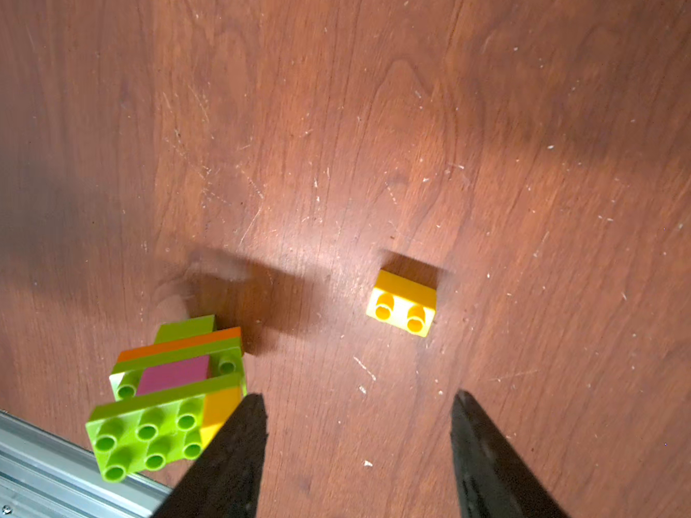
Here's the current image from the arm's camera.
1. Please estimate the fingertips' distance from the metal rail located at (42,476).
Roughly 43 cm
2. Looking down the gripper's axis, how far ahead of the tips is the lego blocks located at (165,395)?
Roughly 5 cm
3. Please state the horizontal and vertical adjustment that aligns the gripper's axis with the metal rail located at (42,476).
31 cm left, 27 cm down
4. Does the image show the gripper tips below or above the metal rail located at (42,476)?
Above
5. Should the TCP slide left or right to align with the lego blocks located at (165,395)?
Left
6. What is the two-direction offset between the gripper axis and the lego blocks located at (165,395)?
9 cm left, 6 cm down
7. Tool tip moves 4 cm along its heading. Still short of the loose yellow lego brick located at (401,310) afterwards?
Yes
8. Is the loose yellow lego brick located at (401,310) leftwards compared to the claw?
No
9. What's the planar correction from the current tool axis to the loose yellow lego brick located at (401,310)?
2 cm right, 3 cm down
